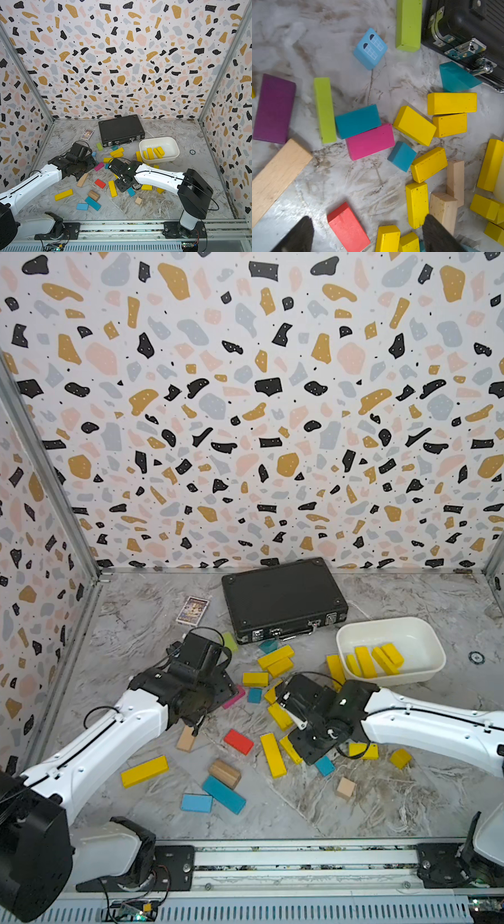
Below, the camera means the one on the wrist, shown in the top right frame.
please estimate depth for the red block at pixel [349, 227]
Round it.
19 centimeters
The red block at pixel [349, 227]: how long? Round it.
6 centimeters
